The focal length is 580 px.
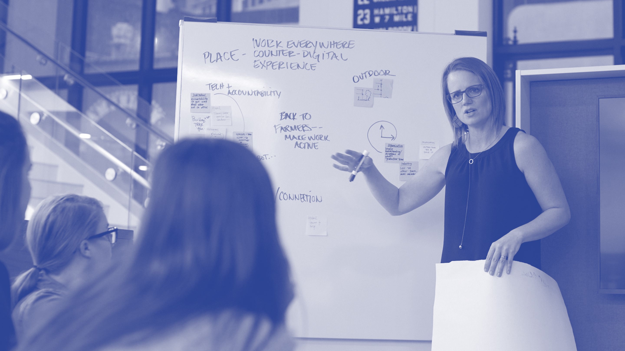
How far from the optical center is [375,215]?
2.48m

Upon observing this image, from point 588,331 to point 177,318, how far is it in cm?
210

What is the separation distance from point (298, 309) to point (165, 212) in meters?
1.84

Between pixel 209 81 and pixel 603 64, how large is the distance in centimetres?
251

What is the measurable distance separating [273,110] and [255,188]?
1.81 meters

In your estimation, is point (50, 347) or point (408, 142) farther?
point (408, 142)

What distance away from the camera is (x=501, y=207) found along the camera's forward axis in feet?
6.46

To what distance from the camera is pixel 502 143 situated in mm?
2000

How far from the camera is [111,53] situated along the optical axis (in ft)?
17.4

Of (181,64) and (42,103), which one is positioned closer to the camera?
(181,64)

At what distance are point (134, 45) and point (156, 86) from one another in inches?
19.9

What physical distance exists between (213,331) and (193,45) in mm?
2076

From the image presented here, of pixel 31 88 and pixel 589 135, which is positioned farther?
pixel 31 88

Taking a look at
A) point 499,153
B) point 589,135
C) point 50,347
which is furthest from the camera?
point 589,135

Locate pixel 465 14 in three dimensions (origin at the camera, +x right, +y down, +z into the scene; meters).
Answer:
(0.88, -0.92, 3.34)

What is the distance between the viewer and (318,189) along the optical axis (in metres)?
2.48

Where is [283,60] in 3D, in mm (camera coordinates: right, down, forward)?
(-124, -501, 2543)

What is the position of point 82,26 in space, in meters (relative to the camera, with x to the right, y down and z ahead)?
(-2.12, -1.37, 5.38)

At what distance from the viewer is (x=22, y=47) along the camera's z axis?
454 cm

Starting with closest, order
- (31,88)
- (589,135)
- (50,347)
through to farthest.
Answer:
1. (50,347)
2. (589,135)
3. (31,88)

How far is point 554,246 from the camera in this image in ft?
7.66

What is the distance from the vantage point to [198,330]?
2.12 feet

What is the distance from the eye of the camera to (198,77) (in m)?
2.53
